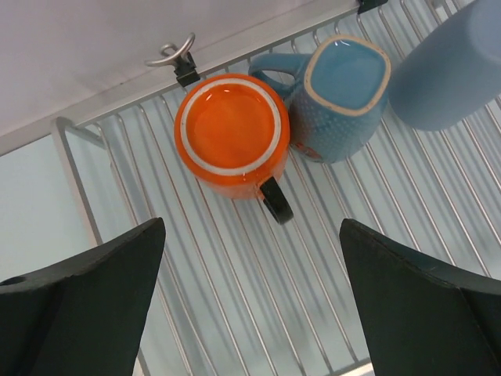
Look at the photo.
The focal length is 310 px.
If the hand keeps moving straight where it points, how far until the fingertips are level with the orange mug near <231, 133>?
8.3 cm
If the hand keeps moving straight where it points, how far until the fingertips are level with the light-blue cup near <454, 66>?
11.3 cm
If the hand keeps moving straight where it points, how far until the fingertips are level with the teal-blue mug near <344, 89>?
9.0 cm
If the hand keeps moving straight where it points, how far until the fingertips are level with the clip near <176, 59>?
15.2 cm
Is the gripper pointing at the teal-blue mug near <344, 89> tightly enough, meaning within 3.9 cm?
No
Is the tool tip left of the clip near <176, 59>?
No
